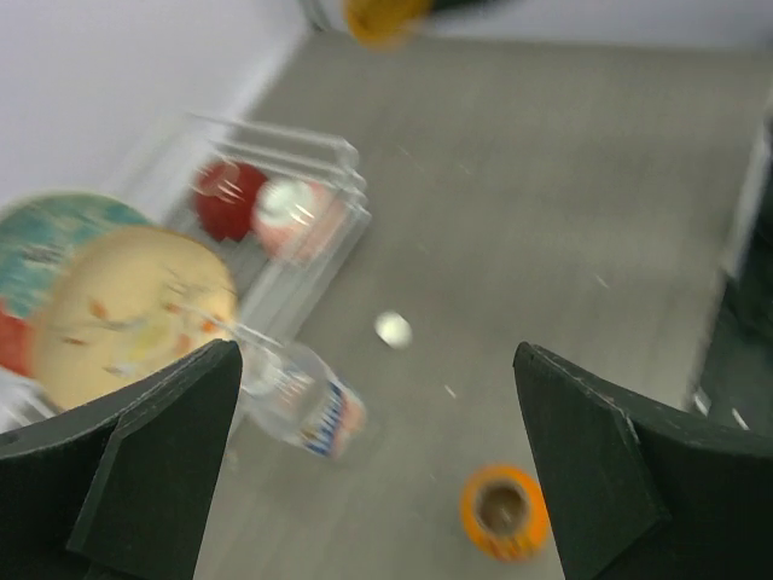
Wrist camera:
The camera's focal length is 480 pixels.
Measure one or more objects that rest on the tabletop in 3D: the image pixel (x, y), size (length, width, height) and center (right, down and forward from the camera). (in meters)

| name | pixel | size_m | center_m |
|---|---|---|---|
| clear plastic bottle | [295, 396] | [0.063, 0.053, 0.182] | [-0.055, 0.100, 0.394] |

